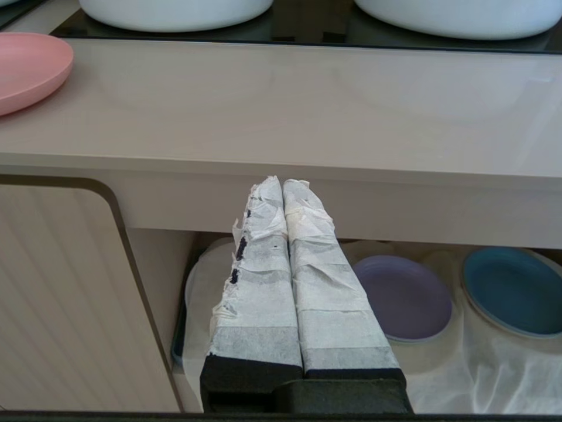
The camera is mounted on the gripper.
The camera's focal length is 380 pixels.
Input: Depth to the beige counter @ (320, 118), please. (in centimeters) Round it. Write numbers in words.
Output: Forty centimetres
Input: I'd like the distance from the camera to the blue plate @ (518, 291). (in centimeters) Round it. Write numbers in words.
Output: Seventy-six centimetres
Input: Please report the distance between the lens and point (106, 401). (in centimeters) Round it. Write numbers in words.
Output: Seventy-three centimetres
Input: How far is the beige counter @ (320, 118) from the blue plate @ (518, 291)? (in centimeters) Round it. Write numbers in words.
Output: Sixty centimetres
Input: between the ribbed door @ (3, 292) and the purple plate @ (405, 297) which is further from camera
Output: The purple plate
Input: How distant is the ribbed door @ (3, 292) from the purple plate @ (405, 297)? (in centimeters) Round it. Write numbers in words.
Output: Sixty-six centimetres
Input: how far is point (12, 48) from point (499, 169) in real life
(in centimeters) Round it. Write numbers in words.
Output: Fifty-six centimetres
Input: Does point (193, 23) sit beyond the 130 centimetres mark from the camera?
Output: Nope
